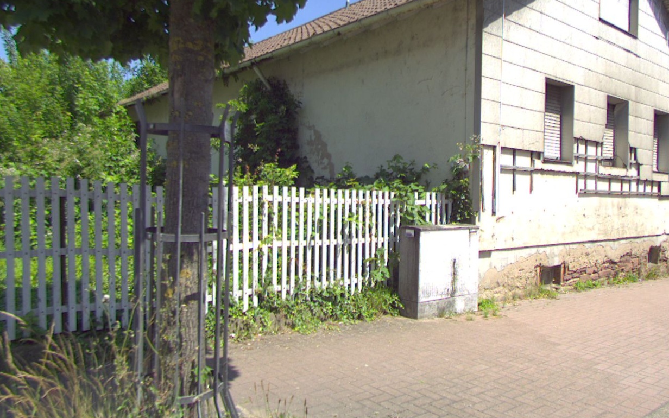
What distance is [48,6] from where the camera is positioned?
7.31 ft

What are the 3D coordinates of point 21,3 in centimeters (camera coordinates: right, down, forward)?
(-132, -84, 227)

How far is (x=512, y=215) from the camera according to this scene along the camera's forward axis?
25.0ft

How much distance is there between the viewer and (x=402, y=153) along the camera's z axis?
8.10 metres

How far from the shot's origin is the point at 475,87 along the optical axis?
7043mm

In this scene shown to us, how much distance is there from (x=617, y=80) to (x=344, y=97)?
4.91 m

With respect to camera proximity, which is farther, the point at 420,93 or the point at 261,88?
the point at 261,88

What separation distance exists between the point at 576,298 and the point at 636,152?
3.94 meters

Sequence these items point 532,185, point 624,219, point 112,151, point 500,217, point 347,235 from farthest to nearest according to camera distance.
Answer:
point 112,151 → point 624,219 → point 532,185 → point 500,217 → point 347,235

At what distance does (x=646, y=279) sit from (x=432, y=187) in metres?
5.69

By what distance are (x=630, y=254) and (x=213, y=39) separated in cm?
1015

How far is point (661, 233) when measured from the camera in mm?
11193

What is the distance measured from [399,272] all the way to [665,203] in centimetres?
778

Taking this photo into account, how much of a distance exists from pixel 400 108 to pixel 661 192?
660 centimetres

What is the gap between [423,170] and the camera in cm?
770

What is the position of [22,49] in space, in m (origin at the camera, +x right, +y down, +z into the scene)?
(-1.57, -0.77, 2.70)

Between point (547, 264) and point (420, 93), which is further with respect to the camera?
point (547, 264)

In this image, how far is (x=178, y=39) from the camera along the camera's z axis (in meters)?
2.48

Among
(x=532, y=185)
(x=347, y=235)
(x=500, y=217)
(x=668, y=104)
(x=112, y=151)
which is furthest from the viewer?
(x=112, y=151)

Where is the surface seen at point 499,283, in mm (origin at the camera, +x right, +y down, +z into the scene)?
(2288, 999, 7503)

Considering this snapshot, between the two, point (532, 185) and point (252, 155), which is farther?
point (252, 155)

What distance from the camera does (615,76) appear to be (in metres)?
9.52

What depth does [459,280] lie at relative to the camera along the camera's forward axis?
6593 mm
